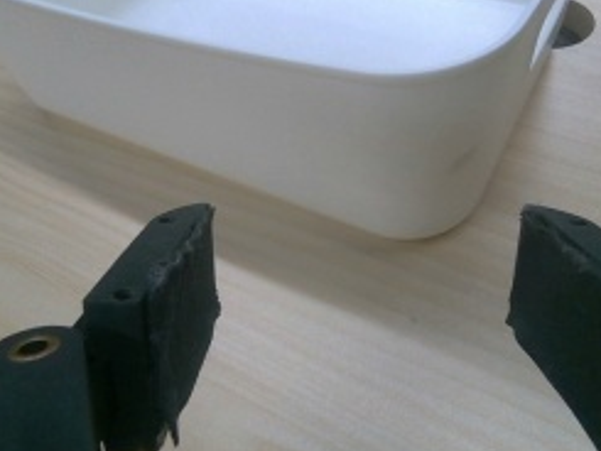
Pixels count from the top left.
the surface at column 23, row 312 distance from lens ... 9.2 inches
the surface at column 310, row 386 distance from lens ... 7.7 inches
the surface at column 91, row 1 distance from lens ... 13.3 inches
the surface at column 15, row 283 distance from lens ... 9.6 inches
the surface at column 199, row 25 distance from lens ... 13.2 inches
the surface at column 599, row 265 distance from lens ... 3.0 inches
